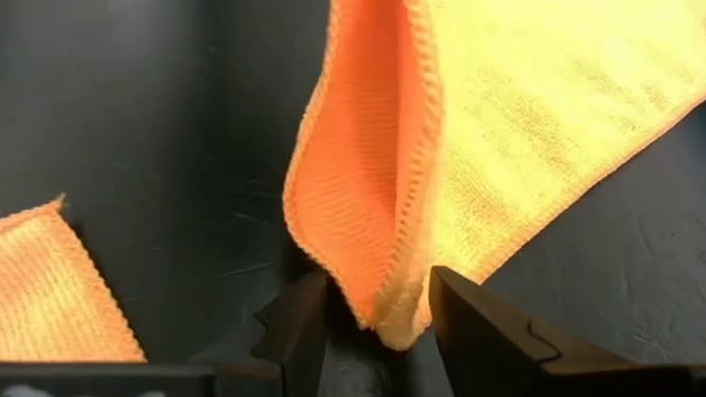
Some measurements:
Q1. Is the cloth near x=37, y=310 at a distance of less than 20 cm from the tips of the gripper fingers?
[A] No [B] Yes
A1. B

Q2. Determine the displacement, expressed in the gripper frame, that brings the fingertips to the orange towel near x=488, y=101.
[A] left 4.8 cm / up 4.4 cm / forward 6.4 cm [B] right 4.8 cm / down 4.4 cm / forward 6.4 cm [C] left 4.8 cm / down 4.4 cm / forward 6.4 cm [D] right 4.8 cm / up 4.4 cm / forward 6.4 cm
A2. D

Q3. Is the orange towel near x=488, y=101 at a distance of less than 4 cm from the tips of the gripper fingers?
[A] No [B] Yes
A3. A

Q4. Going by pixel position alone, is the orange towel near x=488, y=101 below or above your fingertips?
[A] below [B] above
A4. B

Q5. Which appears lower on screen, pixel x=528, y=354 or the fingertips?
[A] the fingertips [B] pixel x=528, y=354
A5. B

